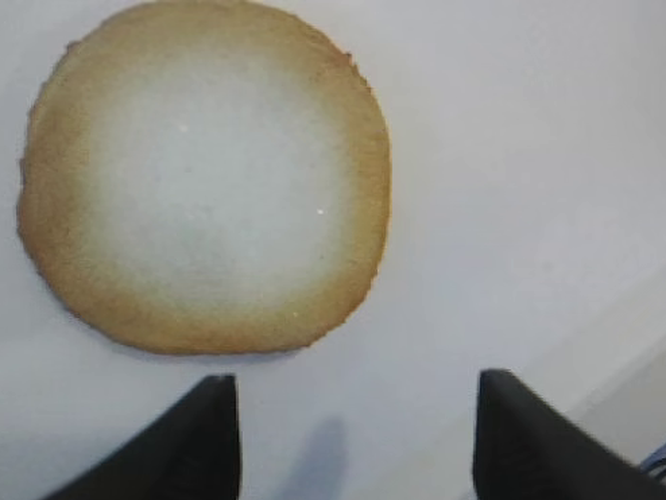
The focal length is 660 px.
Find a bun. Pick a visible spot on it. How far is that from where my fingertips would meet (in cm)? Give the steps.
Where the fingertips would meet: at (356, 445), depth ≈ 12.1 cm
Bun: at (208, 177), depth ≈ 17.2 cm
Ahead = object depth − fingertip depth = 17.2 − 12.1 = 5.1 cm
Right of the fingertips ≈ -3.8 cm
Down from the fingertips ≈ -5.8 cm
Total distance = √(ahead² + right² + down²) = √(5.1² + (-3.8)² + (-5.8)²) = 8.6 cm
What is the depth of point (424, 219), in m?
0.20
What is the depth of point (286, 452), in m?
0.21
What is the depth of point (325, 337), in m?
0.20
